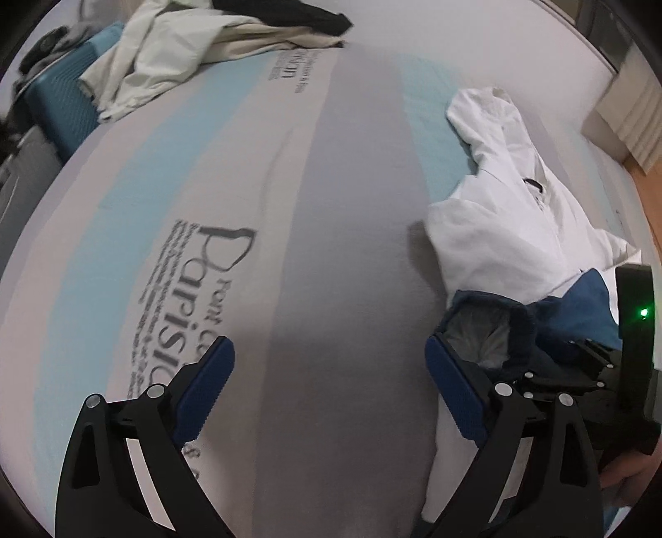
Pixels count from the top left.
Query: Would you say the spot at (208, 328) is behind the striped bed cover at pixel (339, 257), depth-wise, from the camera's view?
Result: No.
